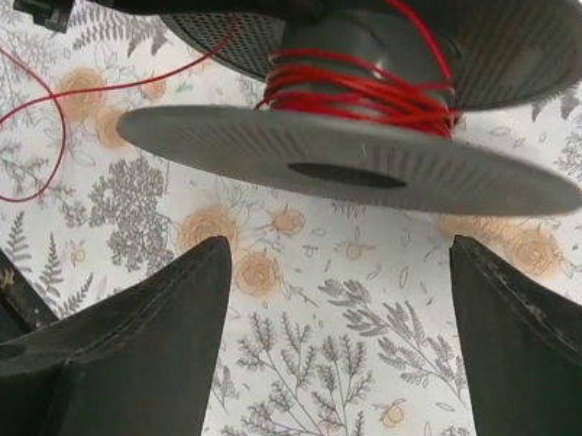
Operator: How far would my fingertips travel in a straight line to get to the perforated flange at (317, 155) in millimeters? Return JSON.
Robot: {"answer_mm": 58}
